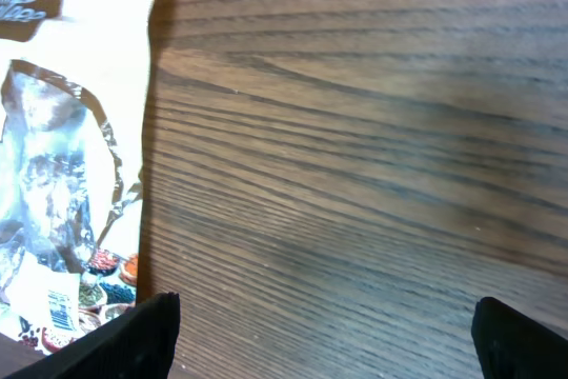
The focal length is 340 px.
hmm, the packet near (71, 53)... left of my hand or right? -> Left
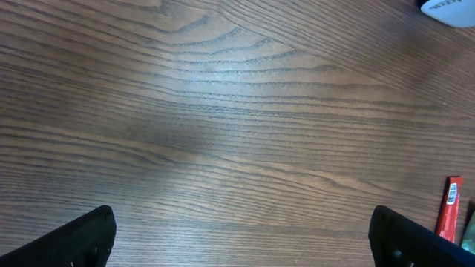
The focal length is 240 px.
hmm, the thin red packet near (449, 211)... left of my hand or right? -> Right
